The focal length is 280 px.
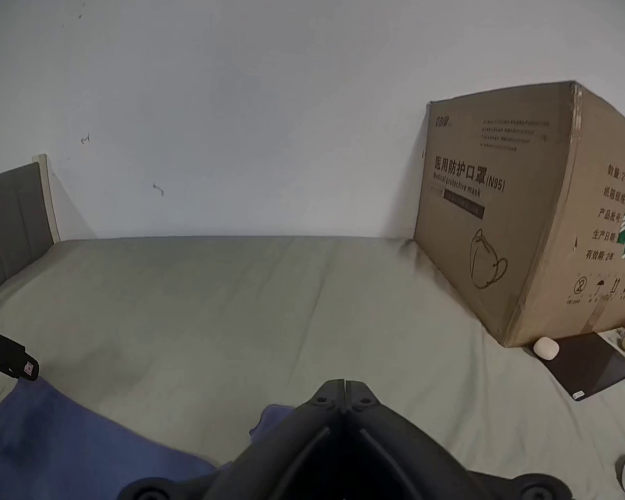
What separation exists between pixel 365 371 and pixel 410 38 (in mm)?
986

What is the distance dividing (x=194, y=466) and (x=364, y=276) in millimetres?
559

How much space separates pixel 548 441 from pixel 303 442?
420mm

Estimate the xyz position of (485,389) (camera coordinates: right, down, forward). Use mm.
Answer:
(264, 215, 343)

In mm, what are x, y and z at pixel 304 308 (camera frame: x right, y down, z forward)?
(-17, 117, 559)

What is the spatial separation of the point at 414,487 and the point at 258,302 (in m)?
0.547

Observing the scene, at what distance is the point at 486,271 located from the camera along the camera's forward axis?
1.739 feet

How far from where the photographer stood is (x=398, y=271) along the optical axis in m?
0.729

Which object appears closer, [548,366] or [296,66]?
[548,366]

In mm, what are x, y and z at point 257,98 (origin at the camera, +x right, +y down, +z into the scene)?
(-183, -484, 818)

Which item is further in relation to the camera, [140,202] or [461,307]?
[140,202]

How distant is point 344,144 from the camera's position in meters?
0.879

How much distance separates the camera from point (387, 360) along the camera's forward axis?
0.422 meters

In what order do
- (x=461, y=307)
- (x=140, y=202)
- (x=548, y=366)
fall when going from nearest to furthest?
(x=548, y=366), (x=461, y=307), (x=140, y=202)

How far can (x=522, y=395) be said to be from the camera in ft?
1.047

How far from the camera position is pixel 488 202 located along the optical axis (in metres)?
0.524

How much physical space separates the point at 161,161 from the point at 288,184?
0.465 meters

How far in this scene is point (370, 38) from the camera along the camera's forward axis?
738 millimetres

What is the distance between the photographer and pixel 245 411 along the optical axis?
32.5cm

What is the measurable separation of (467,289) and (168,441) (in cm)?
66.3

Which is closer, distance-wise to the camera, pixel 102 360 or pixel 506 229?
pixel 102 360

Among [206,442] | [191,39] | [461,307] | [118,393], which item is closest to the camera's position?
[206,442]

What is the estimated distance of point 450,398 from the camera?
33.6cm
